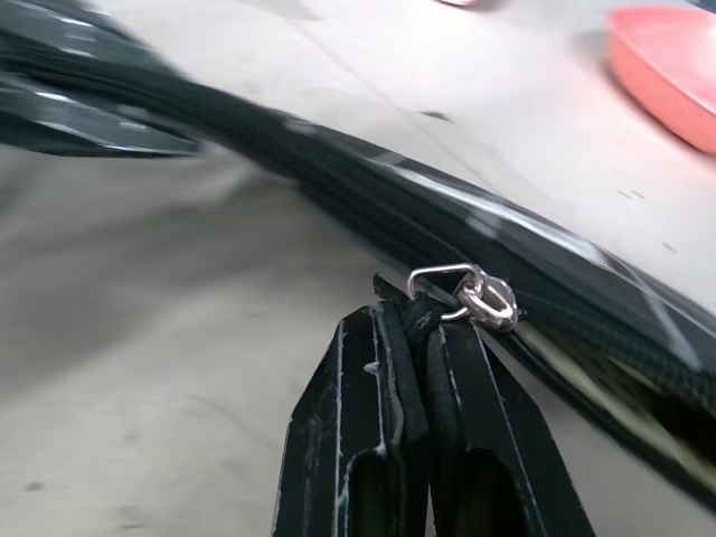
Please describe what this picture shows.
A black two-fingered gripper holds the pull of a zipper on a dark, partly transparent item lying on a pale surface, with a pink object near the upper right corner.
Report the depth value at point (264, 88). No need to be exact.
Along the camera's viewing axis, point (264, 88) is 225 mm out.
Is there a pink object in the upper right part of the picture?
Yes, a pink object is partly visible in the upper right part of the picture.
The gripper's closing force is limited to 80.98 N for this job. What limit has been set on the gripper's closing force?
The gripper's closing force is limited to 80.98 N.
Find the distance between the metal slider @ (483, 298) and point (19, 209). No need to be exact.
The estimated distance from point (19, 209) to the metal slider @ (483, 298) is 160 mm.
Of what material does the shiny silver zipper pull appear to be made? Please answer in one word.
Metal
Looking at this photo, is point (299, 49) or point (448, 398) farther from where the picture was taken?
In this photo, of point (299, 49) and point (448, 398), the more distant one is point (299, 49).
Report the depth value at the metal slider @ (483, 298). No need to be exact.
The distance between the lens and the metal slider @ (483, 298) is 85 mm.
